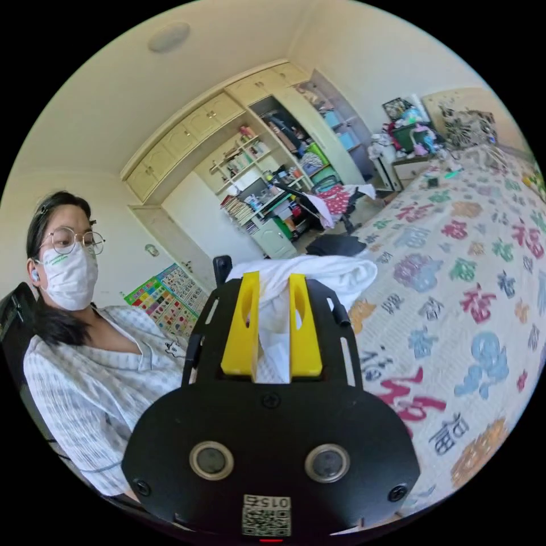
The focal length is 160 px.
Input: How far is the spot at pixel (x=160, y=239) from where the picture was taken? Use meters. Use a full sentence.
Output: Looking through the camera, the spot at pixel (x=160, y=239) is about 1.843 meters away.
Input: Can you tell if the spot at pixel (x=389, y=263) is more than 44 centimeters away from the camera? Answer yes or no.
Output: yes
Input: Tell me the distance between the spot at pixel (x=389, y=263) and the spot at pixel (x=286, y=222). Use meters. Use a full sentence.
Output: The Euclidean distance from the spot at pixel (x=389, y=263) to the spot at pixel (x=286, y=222) measures 2.210 meters.
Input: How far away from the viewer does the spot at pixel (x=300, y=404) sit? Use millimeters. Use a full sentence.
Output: From where the picture was taken, the spot at pixel (x=300, y=404) is about 43 millimeters away.
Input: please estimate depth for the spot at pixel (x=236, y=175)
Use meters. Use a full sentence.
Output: Looking through the camera, the spot at pixel (x=236, y=175) is about 2.278 meters away.
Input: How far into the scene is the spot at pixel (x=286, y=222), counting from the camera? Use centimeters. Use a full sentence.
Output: From where the picture was taken, the spot at pixel (x=286, y=222) is about 257.6 centimeters away.
